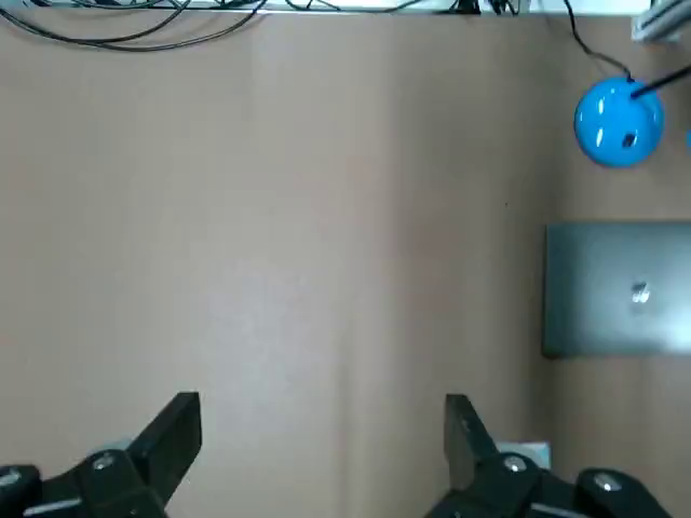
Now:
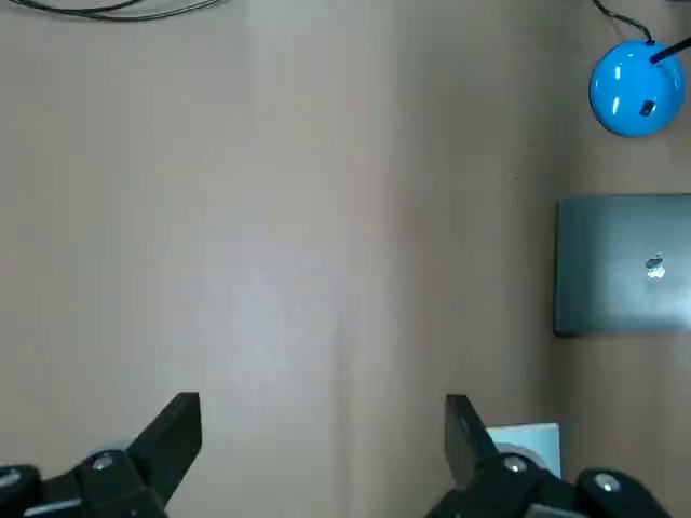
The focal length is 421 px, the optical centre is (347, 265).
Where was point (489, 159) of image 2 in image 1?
[480, 185]
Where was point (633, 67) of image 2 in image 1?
[615, 102]
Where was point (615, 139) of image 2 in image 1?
[600, 169]
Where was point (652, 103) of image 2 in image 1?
[633, 135]
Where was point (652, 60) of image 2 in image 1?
[633, 96]
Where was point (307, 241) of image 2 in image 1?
[304, 261]
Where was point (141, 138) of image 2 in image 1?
[147, 160]
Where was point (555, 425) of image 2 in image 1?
[545, 445]
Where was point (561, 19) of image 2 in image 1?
[548, 57]
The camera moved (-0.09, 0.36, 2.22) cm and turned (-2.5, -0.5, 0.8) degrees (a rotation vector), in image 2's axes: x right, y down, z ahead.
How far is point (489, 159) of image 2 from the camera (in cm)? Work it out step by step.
In image 1: (480, 185)
Lens distortion: small
Corrected for the turn = (480, 185) rotated by (2.5, 0.5, -0.8) degrees = (484, 164)
Disparity in x = 484 - 489 = -5 px, too small to triangulate
Depth: about 64.0 cm
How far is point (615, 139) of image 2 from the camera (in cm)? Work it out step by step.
In image 1: (600, 169)
Lens distortion: small
Corrected for the turn = (600, 169) rotated by (2.5, 0.5, -0.8) degrees = (606, 145)
Disparity in x = 606 - 615 = -9 px, too small to triangulate
Depth: about 64.1 cm
